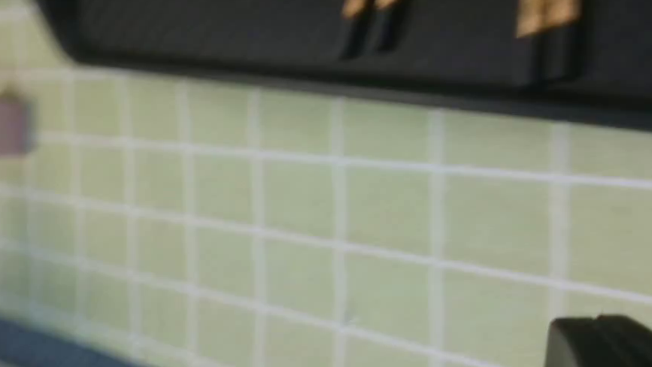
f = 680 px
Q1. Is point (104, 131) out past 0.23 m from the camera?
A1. yes

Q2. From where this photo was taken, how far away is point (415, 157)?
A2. 28.1 cm

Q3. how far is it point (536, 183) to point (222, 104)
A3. 15.7 cm

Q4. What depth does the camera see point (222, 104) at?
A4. 33.6 cm

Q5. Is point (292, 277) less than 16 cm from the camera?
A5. no

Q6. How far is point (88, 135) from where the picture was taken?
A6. 39.2 cm

